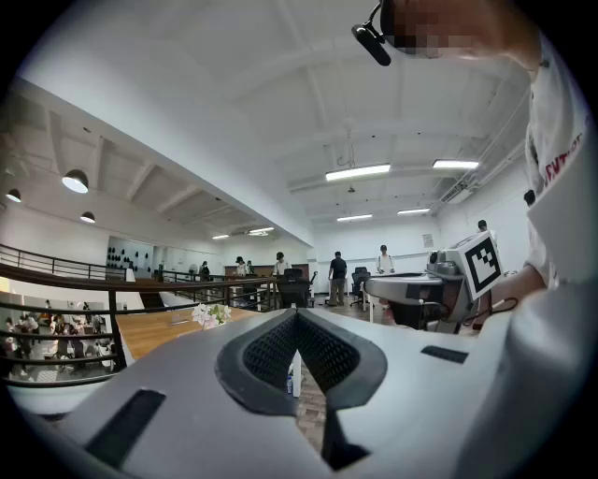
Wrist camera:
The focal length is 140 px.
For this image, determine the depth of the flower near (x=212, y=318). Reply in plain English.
From the lens, the flower near (x=212, y=318) is about 0.60 m away.

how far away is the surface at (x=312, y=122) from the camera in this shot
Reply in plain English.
The z-distance from the camera to the surface at (x=312, y=122) is 2.14 m.

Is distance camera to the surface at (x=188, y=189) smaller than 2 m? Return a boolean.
false

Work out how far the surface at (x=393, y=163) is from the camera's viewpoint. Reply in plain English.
The camera depth at the surface at (x=393, y=163) is 2.96 m.

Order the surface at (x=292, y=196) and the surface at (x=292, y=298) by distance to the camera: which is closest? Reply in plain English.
The nearer to the camera, of the surface at (x=292, y=196) and the surface at (x=292, y=298), is the surface at (x=292, y=298).

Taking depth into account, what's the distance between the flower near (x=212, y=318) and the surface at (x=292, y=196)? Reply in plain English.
The segment joining the flower near (x=212, y=318) and the surface at (x=292, y=196) has a length of 4.18 m.

